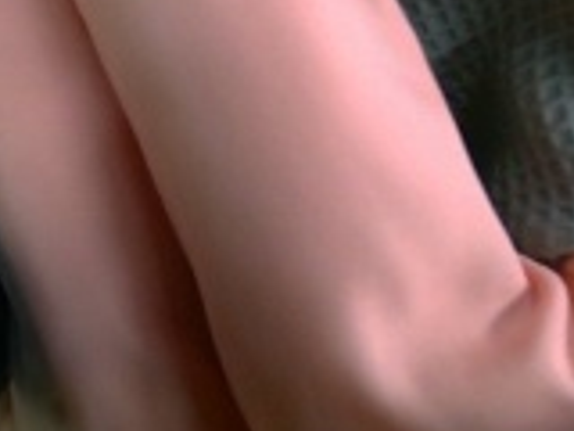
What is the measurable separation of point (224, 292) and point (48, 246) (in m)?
0.018

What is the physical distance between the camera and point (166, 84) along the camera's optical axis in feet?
0.207

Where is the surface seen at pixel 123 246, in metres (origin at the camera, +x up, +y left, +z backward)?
(-0.003, 0.015, -0.072)

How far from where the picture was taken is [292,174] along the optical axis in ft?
0.206

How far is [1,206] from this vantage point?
7.2 cm

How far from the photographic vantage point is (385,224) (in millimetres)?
64

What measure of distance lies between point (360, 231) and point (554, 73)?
0.025 m

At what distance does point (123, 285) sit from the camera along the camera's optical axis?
7.2 centimetres

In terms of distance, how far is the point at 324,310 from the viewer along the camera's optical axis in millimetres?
64

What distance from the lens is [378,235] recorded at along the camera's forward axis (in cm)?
6.4

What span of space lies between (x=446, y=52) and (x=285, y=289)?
0.029 m

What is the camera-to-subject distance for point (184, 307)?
0.073 meters

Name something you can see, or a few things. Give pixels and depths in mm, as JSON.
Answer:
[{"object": "pink glove", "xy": [285, 199], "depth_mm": 63}]

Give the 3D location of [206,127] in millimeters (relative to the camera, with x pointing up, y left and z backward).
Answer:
(7, 7, -63)

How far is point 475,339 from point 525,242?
0.039 ft
